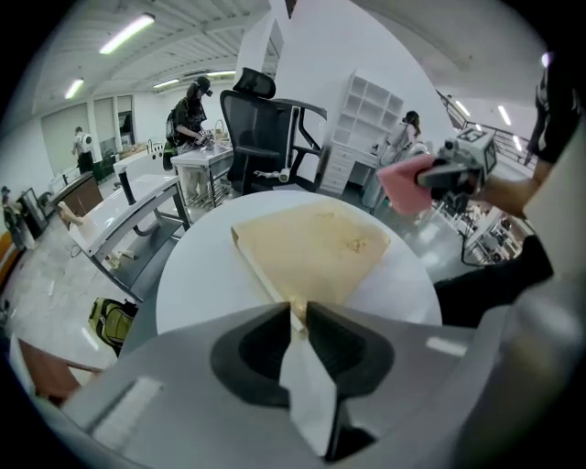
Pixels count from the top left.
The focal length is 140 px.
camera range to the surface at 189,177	156.3 cm.
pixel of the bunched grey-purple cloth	No bunched grey-purple cloth visible.
